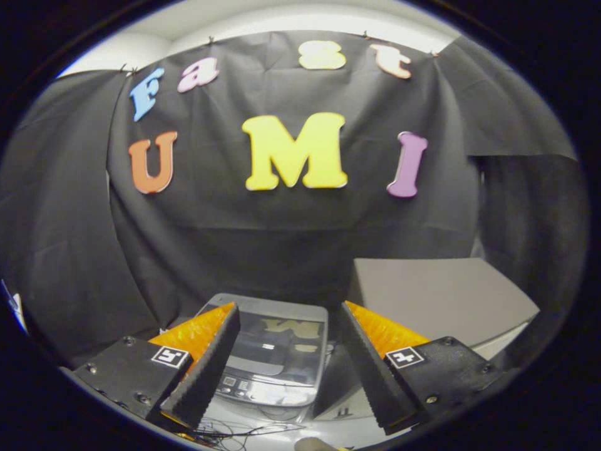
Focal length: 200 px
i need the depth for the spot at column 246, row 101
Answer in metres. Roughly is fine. 0.62 metres
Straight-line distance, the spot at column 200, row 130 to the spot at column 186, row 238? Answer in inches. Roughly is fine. 21 inches
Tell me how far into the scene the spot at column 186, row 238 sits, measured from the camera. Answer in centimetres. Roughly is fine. 81 centimetres
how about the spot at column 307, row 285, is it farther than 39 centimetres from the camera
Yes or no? Yes
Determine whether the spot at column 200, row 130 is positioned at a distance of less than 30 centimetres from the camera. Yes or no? No
